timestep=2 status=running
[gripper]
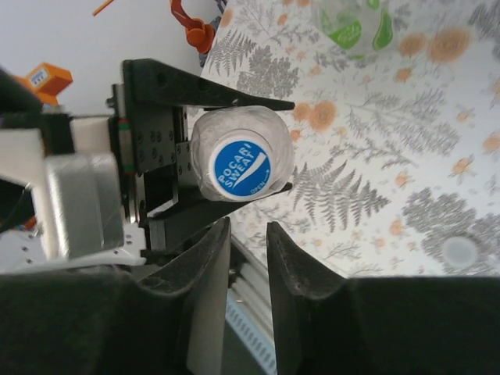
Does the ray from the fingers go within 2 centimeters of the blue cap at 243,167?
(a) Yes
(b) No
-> (b)
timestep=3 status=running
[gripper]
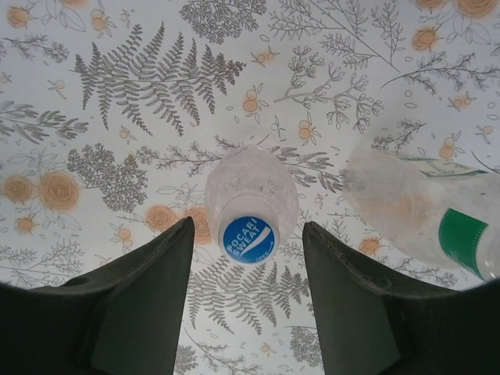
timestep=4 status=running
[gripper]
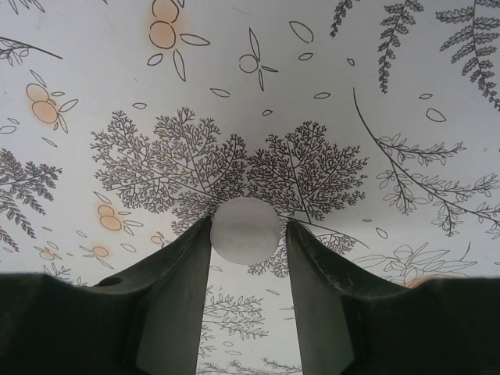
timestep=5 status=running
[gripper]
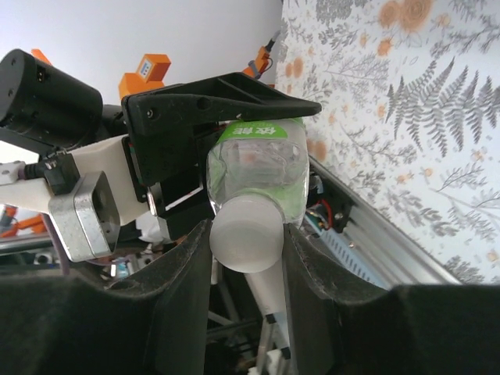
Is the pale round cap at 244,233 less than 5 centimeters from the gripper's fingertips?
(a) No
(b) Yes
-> (b)
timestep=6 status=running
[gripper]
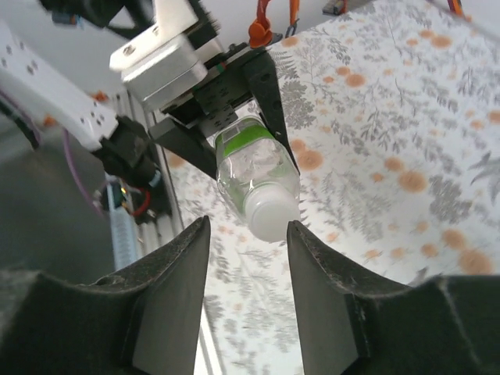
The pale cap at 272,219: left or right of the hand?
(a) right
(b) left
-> (a)
